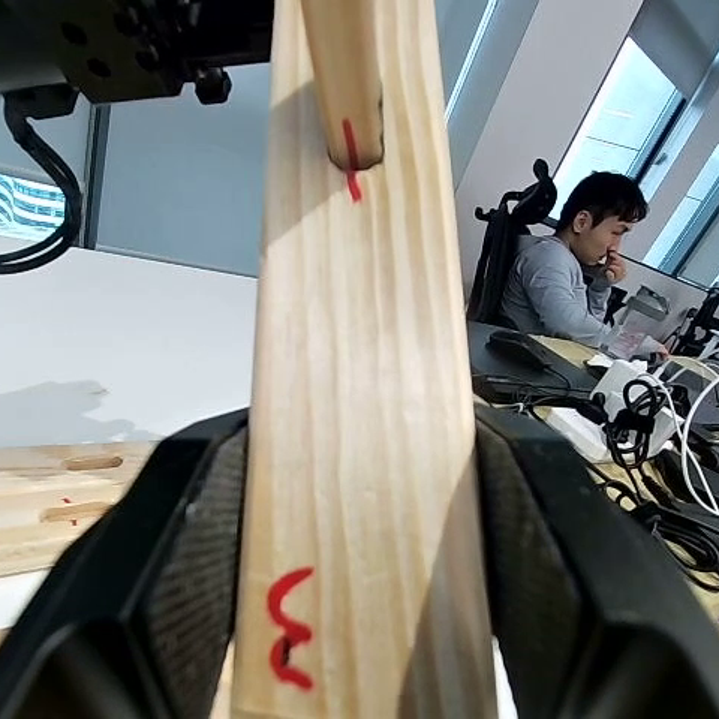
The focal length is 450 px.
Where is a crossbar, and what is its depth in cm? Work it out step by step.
Pixel: (343, 68)
Endpoints: (317, 86), (380, 81)
Apparent span = sqrt((380 - 317)^2 + (86 - 81)^2) = 63 px
Real span ≈ 1.2 cm
Distance from the camera = focal length * real span / apparent span = 450 * 1.2 / 63 = 8.6 cm
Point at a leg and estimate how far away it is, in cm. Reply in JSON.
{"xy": [355, 391], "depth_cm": 8.5}
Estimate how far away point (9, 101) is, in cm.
16.7
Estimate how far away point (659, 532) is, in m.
0.475
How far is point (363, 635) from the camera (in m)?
0.072
